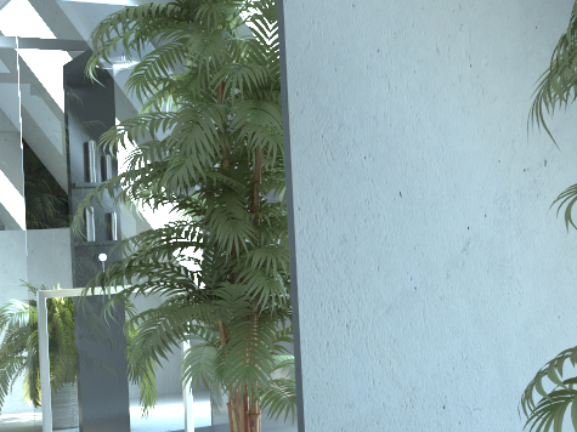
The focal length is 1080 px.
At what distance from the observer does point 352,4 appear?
2.50 metres

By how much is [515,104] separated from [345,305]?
711mm

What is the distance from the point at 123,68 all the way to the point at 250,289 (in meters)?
0.54

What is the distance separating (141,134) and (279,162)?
0.33m

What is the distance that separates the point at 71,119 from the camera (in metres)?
2.18

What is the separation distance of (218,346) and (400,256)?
0.50 meters

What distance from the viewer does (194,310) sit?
229 centimetres

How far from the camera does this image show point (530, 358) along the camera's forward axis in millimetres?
2694

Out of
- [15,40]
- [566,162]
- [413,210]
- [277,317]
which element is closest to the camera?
[15,40]

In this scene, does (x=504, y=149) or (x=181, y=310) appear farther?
(x=504, y=149)

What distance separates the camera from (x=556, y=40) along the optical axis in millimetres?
2796

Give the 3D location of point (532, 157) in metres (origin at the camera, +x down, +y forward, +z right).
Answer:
(-0.15, 2.74, 0.62)

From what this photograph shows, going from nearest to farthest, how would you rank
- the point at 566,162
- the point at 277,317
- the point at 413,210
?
the point at 277,317
the point at 413,210
the point at 566,162

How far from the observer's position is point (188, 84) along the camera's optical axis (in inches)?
91.0

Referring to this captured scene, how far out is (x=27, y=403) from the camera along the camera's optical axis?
211 cm

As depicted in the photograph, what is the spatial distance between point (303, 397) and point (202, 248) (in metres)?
0.41

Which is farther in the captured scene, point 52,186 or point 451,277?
point 451,277

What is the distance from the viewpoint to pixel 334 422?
2414 millimetres

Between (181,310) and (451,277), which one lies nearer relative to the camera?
(181,310)

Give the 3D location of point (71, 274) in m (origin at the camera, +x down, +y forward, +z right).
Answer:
(0.12, 2.16, -0.43)

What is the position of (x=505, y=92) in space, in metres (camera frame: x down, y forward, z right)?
(-0.31, 2.70, 0.55)

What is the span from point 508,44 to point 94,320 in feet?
4.15

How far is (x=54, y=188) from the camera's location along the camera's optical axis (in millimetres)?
2159
